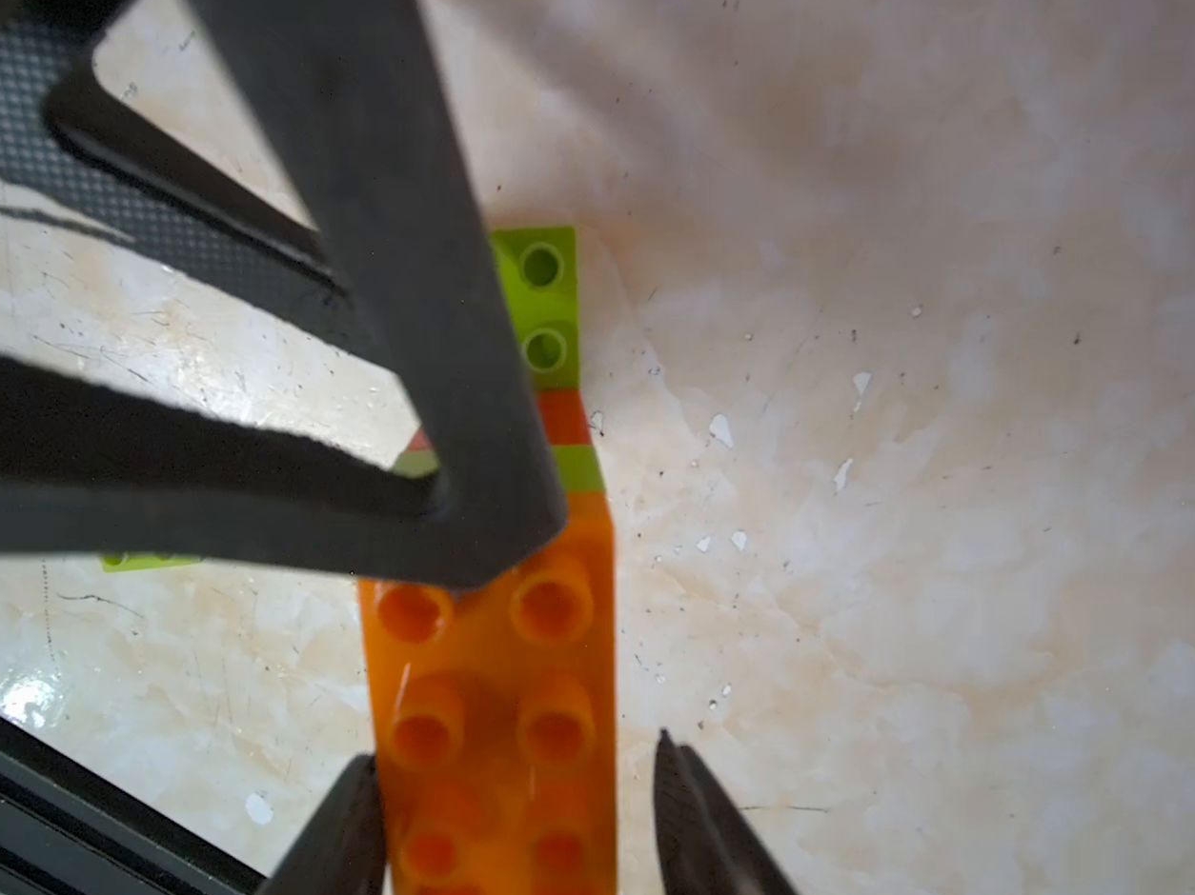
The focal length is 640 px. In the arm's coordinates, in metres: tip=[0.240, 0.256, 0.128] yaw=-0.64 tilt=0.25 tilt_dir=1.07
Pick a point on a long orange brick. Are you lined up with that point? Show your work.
Long orange brick: pixel (497, 763)
Where the gripper would land: (523, 787)
Gap right in the picture ~ -0.003 m
Gap up in the picture ~ 0.013 m
Picture right, in the arm's axes = (cos(yaw), sin(yaw)) = (cos(-0.64), sin(-0.64)) = (0.802, -0.597)
Picture up, in the arm's axes = (-sin(yaw), cos(yaw)) = (0.597, 0.802)
Move = gap right * picture right + gap up * picture up = -0.003 * (0.802, -0.597) + 0.013 * (0.597, 0.802) = (0.005, 0.012) m
New position = tip + move = (0.240, 0.256) + (0.005, 0.012) = (0.245, 0.268) m
Distance to move = sqrt(0.005**2 + 0.012**2) = 0.013 m
Lined up (within 0.02 m)? 0.013 < 0.02, so yes
